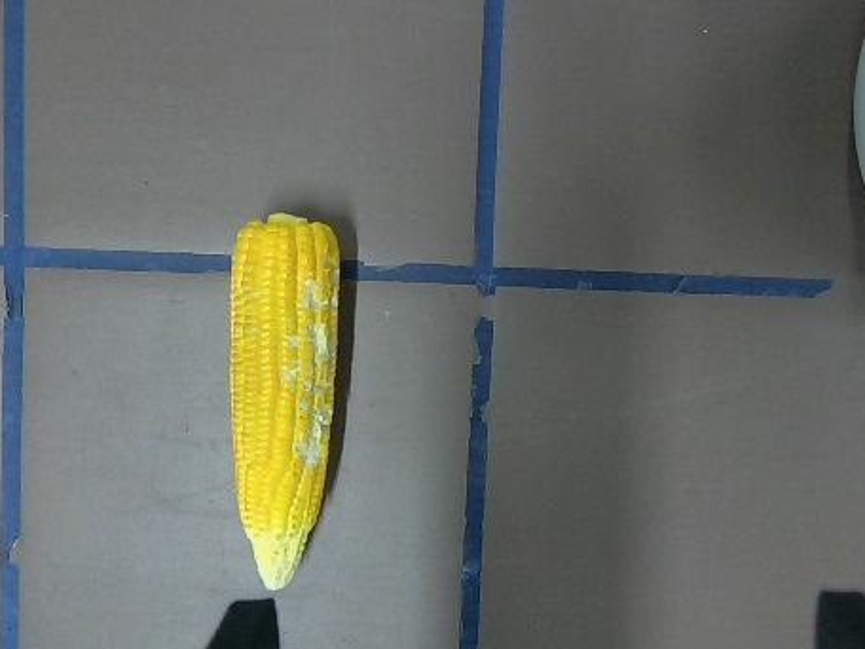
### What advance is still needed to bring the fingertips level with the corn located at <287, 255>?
0.25m

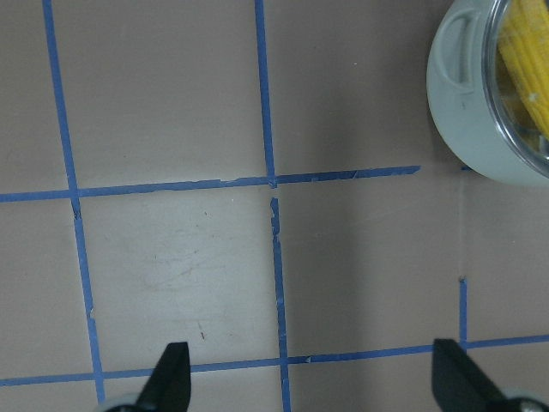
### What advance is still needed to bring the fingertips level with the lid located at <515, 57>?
0.26m

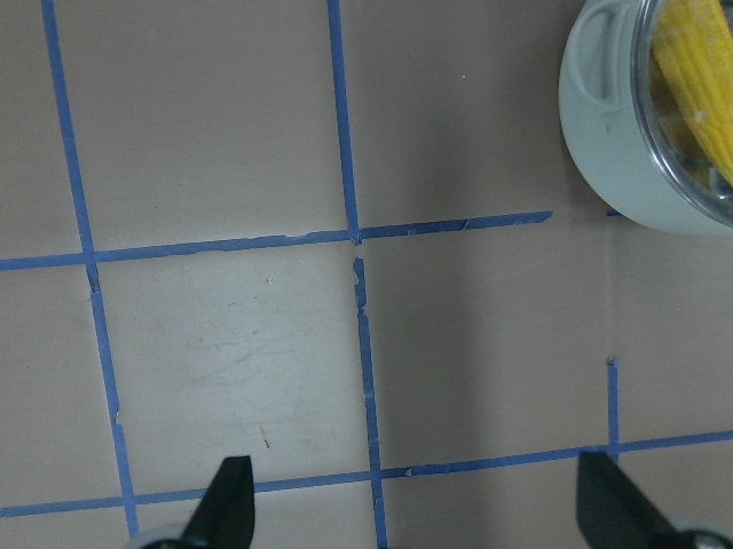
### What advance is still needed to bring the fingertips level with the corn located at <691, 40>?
0.25m

